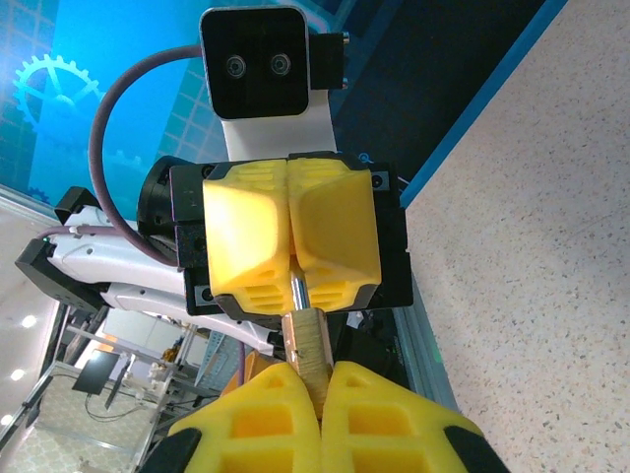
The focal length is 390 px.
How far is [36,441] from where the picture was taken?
2956mm

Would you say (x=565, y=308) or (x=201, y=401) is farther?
(x=201, y=401)

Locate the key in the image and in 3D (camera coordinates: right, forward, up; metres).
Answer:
(296, 289), at (-0.005, 0.093, -0.012)

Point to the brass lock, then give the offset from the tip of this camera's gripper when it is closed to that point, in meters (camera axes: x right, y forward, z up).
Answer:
(306, 345), offset (-0.004, -0.005, 0.011)

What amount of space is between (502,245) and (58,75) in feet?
2.235

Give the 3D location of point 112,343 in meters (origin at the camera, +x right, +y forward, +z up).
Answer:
(-1.761, 3.307, -0.890)

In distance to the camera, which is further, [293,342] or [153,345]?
[153,345]

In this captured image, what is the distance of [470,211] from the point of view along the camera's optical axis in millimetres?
466

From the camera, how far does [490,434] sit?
304 mm

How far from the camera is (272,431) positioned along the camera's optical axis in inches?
2.85

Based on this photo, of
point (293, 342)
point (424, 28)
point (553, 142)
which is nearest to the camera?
point (293, 342)

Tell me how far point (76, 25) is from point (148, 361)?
318.4 centimetres

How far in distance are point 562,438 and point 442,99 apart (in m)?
0.507

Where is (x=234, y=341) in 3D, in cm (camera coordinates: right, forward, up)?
(-19.4, 91.4, -23.9)

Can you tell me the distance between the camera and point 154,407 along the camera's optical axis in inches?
118.60

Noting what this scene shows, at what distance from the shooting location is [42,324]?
3.676m

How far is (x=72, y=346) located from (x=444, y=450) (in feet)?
14.120

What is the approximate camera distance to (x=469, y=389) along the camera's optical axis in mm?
345

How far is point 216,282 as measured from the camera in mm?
107
